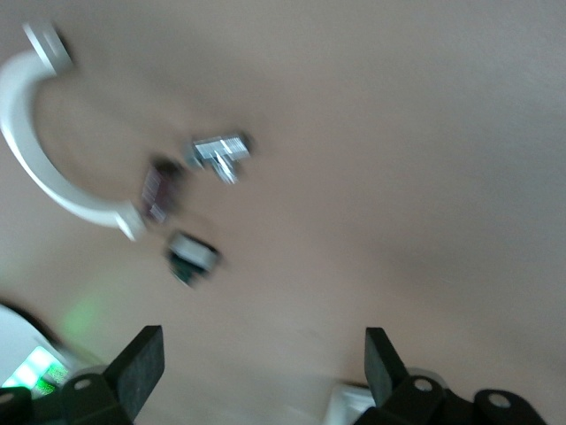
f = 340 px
Query: If you measured straight from the spot at column 218, row 312 to the spot at column 170, row 372 with a ruler, what would you get? Answer in a sentence.
Result: The spot at column 218, row 312 and the spot at column 170, row 372 sit about 7.5 inches from each other.
Query: Say the depth of the spot at column 149, row 292. Answer in a sentence.
Result: The z-distance from the camera to the spot at column 149, row 292 is 17.7 inches.
Query: Which one is deeper in the image, the spot at column 218, row 312 or the spot at column 478, row 61? Answer in a sentence.
Result: Comparing the spot at column 218, row 312 and the spot at column 478, row 61, the more distant object is the spot at column 218, row 312.
Query: camera to the spot at column 355, row 55 distance pls
Answer in a sentence.
Result: The spot at column 355, row 55 is at a depth of 10.1 inches.
Query: Figure out whether the spot at column 170, row 372 or the spot at column 439, row 315 is nearer the camera. Answer in a sentence.
Result: Of the spot at column 439, row 315 and the spot at column 170, row 372, the lower depth value goes to the spot at column 439, row 315.
Query: how far apart the spot at column 439, row 315 and the spot at column 355, row 55
Answer in a sentence.
Result: Between the spot at column 439, row 315 and the spot at column 355, row 55, the distance is 11.6 inches.
Query: How far away from the viewer does the spot at column 343, row 233 sit? Answer in a sentence.
Result: Relative to the camera, the spot at column 343, row 233 sits at a depth of 13.7 inches.
Query: How far apart are the spot at column 149, row 292 and the spot at column 343, row 233 in real space, point to point? Answer in a sentence.
Result: The segment joining the spot at column 149, row 292 and the spot at column 343, row 233 has a length of 10.7 inches.
